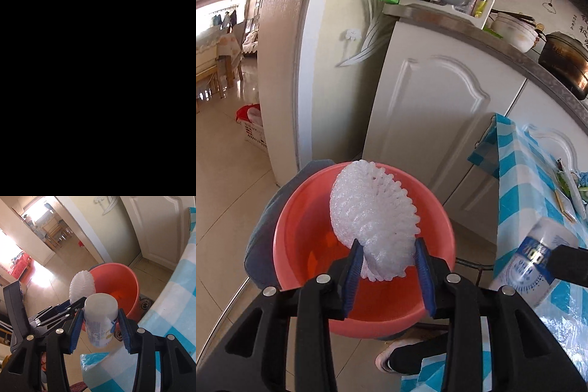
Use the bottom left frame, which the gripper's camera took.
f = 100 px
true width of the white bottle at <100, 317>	3.3 cm
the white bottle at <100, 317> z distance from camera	10.1 cm
